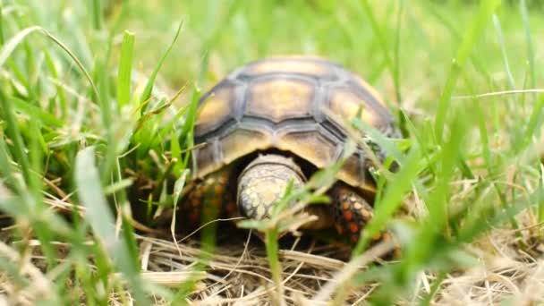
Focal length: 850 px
Query: What's the straight distance from the tortoise shell at x=287, y=115 over to point x=272, y=98, in centimetres?
Result: That's roughly 1.7 cm.
Query: If you measured straight from point x=189, y=205 to point x=305, y=111 with a ruler, what would you get, in centimetres?
Result: Straight line: 7.6 cm.
Query: How far does the tortoise shell lie from the point of view of this shot, in centimetres?
Result: Depth: 42.8 cm.
Query: Report the depth value at point x=272, y=98. Use centimetres.
Result: Its depth is about 43.9 cm.
Query: Check whether point x=305, y=111 lies at a greater depth than point x=441, y=246.
Result: yes
Query: Range to point x=189, y=205, in centimetres?
Result: Around 42.1 cm.
